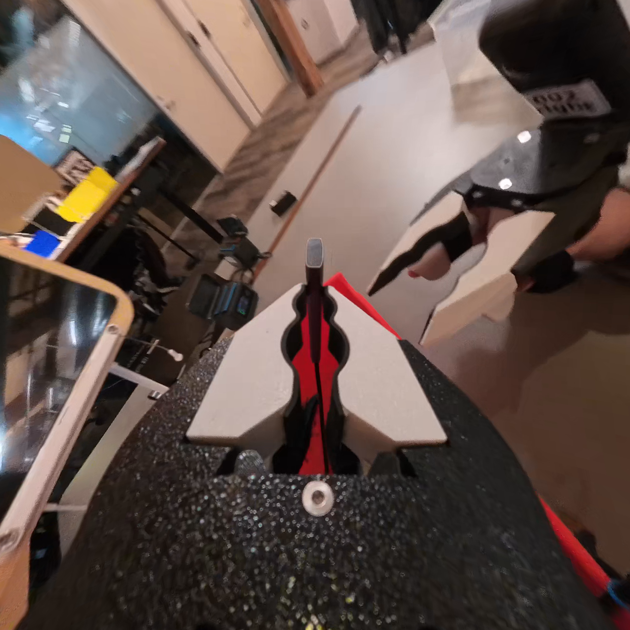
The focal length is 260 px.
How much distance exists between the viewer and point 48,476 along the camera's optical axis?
222 mm

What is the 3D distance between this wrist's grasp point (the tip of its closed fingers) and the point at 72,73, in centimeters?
429.0

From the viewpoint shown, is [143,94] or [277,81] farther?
[277,81]

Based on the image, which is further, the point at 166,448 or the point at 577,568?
the point at 577,568

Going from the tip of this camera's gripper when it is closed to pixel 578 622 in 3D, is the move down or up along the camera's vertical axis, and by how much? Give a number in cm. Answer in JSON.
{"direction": "down", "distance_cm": 6.1}

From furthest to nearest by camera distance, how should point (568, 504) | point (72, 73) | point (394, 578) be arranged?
point (72, 73), point (568, 504), point (394, 578)

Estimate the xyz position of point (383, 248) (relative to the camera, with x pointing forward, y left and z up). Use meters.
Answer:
(0.376, -0.097, 0.095)

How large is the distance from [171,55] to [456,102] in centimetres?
442.5

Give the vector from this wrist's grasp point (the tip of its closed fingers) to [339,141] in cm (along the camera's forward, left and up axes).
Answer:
(47.3, -5.9, 39.5)

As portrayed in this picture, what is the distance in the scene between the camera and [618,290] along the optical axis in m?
0.211

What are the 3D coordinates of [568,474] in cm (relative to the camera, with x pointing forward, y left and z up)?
(17.6, -16.9, -10.7)

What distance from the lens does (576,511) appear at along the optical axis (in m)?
0.167

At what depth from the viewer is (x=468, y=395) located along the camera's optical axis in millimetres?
230

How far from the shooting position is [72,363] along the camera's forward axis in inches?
11.16

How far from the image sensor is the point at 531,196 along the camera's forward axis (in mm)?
160

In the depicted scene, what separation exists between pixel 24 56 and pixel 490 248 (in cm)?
432.0

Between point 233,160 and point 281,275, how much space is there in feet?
13.724

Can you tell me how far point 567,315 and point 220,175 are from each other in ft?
14.401

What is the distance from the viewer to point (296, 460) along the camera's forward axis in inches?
9.99

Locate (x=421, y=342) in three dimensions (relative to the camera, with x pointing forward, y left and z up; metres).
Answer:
(0.168, -0.068, -0.017)

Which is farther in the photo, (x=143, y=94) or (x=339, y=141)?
(x=143, y=94)

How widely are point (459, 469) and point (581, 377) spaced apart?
218 millimetres

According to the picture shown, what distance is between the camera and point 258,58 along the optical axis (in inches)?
157.51

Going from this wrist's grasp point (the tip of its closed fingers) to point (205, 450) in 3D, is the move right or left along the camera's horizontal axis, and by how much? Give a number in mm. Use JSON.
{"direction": "left", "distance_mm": 25}

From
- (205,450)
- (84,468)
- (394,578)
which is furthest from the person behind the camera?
(84,468)

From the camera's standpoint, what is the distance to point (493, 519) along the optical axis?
50 mm
